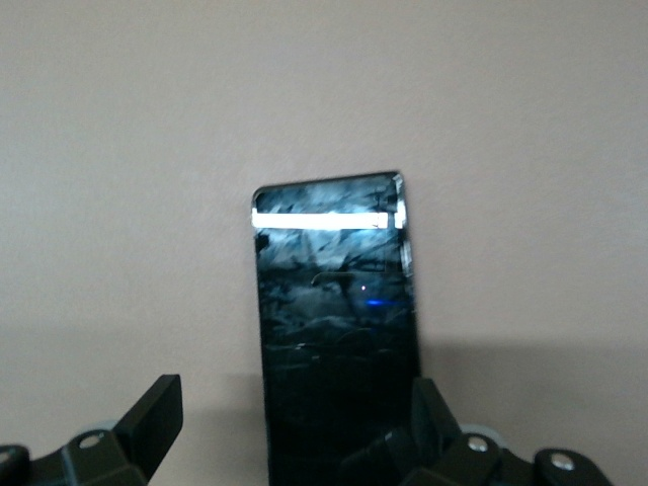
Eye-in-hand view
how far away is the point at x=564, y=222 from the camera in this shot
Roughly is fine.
about 18 cm
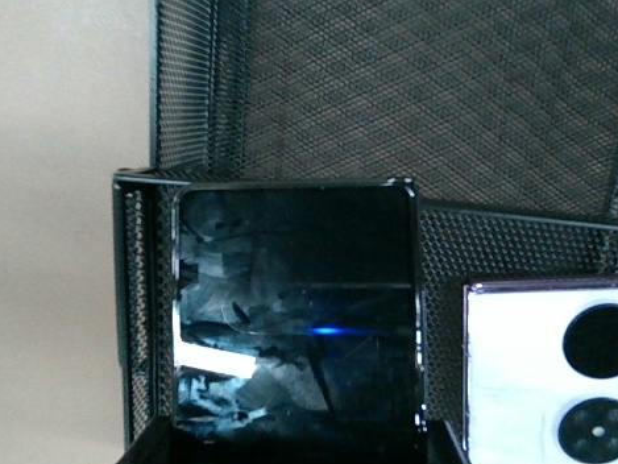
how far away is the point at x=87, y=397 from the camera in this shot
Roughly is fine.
about 39 cm
